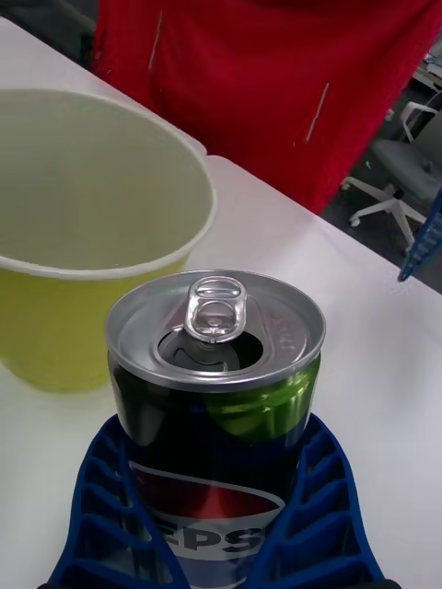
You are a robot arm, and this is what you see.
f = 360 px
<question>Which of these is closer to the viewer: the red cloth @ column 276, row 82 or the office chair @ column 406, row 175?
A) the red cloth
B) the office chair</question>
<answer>A</answer>
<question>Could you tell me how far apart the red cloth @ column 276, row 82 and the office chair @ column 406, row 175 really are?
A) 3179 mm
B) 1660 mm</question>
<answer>B</answer>
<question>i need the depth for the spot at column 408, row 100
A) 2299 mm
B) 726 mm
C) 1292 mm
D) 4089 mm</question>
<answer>A</answer>
